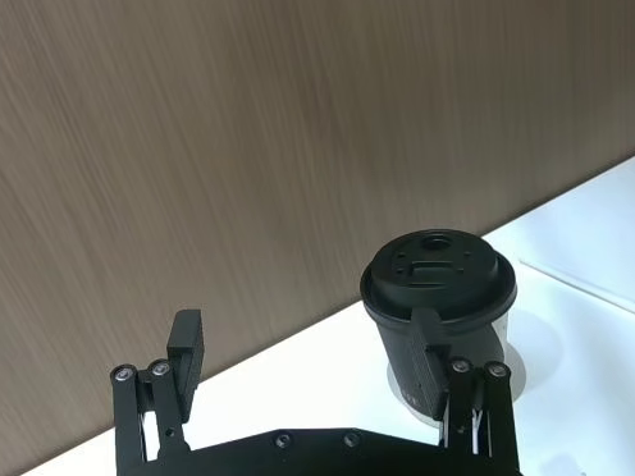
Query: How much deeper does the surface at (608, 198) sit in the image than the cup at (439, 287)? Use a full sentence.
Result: The depth of the surface at (608, 198) minus the depth of the cup at (439, 287) comes out to 250 mm.
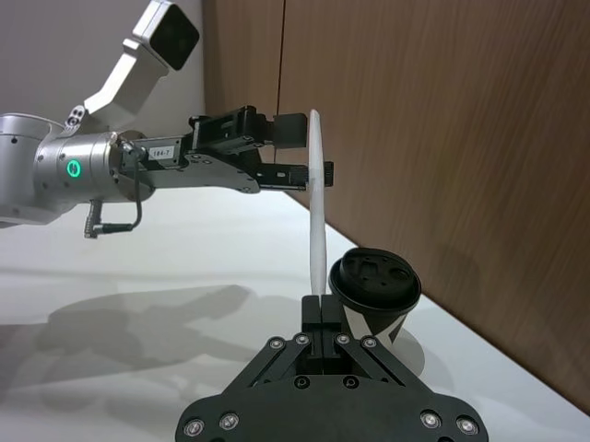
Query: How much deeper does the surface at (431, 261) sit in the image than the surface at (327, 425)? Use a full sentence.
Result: The depth of the surface at (431, 261) minus the depth of the surface at (327, 425) comes out to 377 mm.
